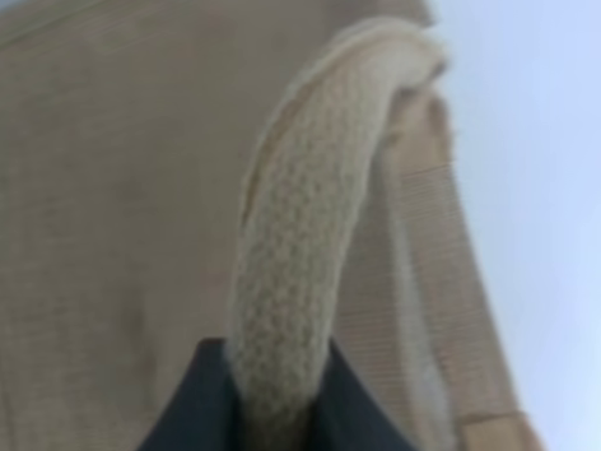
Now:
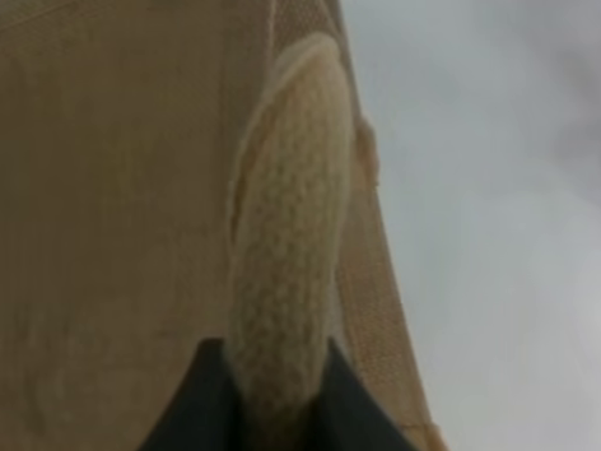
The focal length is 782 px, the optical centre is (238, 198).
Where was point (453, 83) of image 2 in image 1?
out of view
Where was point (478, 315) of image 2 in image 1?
out of view
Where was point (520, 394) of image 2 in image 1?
out of view
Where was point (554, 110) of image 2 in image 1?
out of view
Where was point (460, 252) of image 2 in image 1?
out of view
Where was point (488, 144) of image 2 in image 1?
out of view
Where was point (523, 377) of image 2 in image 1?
out of view
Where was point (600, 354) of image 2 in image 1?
out of view
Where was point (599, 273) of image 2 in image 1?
out of view
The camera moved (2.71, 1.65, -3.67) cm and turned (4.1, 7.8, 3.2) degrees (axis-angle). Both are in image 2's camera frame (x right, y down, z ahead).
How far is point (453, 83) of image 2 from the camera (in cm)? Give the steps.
In image 1: out of view, so can't triangulate
Depth by eye ~ 32.7 cm
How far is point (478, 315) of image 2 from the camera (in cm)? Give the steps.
In image 1: out of view, so can't triangulate
Depth by eye ~ 31.2 cm
